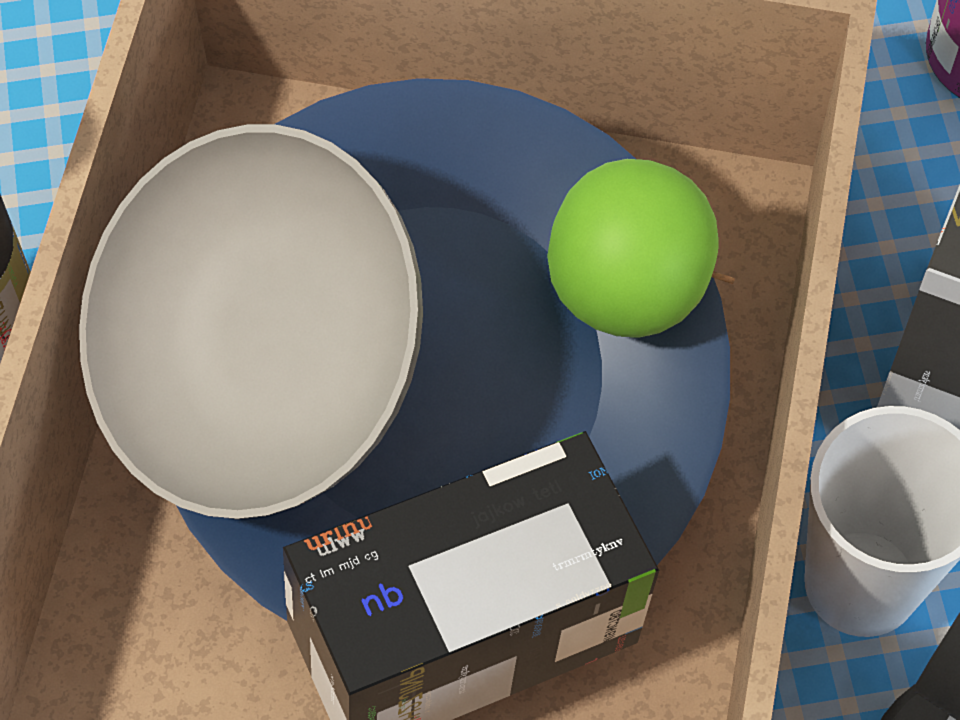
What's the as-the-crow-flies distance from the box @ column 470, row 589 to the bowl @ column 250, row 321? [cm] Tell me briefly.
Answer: Roughly 14.7 centimeters in a straight line.
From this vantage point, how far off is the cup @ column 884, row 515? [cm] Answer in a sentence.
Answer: The depth is 90.8 centimeters.
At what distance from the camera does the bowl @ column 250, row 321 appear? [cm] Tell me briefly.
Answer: Maybe 86.6 centimeters.
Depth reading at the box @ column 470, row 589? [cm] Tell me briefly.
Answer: Approximately 79.5 centimeters.
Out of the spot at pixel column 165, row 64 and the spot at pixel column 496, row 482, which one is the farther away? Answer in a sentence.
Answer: The more distant is the spot at pixel column 165, row 64.
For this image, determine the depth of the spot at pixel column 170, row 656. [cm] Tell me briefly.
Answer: Approximately 90.2 centimeters.
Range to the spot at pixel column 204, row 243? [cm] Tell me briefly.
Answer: Around 87.3 centimeters.
